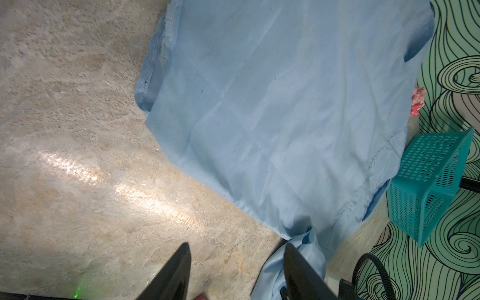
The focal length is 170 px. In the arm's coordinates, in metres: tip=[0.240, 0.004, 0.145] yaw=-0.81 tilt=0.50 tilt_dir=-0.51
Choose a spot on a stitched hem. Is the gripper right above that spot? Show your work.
Stitched hem: pixel (152, 64)
Where the gripper would land: (184, 166)
Offset right in the image ≈ -0.020 m
Offset up in the image ≈ 0.103 m
Image right, in the arm's axes = (cos(yaw), sin(yaw)) = (cos(-0.81), sin(-0.81)) = (0.689, -0.724)
Image up, in the arm's axes = (-sin(yaw), cos(yaw)) = (0.724, 0.689)
Move = offset right * image right + offset up * image up = -0.020 * (0.689, -0.724) + 0.103 * (0.724, 0.689) = (0.061, 0.085) m
Goal = tip + move = (0.240, 0.004) + (0.061, 0.085) = (0.301, 0.089) m
Distance to move = sqrt(0.061^2 + 0.085^2) = 0.105 m
Lined up (within 0.02 m)? 0.105 >= 0.02, so no
